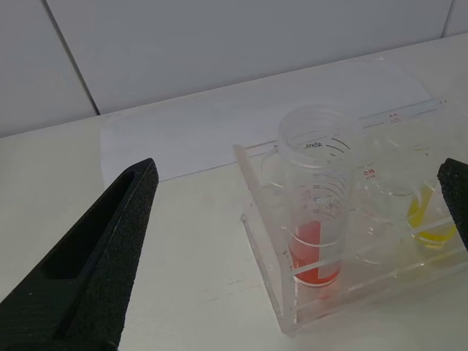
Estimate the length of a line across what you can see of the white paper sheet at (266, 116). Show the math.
True span ≈ 31.0 cm
Endpoints: (100, 155), (418, 82)
Apparent span = √((418 - 100)² + (155 - 82)²) = 326 px
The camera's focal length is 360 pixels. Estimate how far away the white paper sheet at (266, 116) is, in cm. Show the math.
Depth = focal length × true span / apparent span = 360 × 31.0 / 326 = 34.2 cm
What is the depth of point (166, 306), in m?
0.220
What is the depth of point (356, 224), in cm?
25.1
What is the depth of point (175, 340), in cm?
20.6
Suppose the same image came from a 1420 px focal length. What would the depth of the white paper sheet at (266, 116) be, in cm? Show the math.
Depth = focal length × true span / apparent span = 1420 × 31.0 / 326 = 135.0 cm
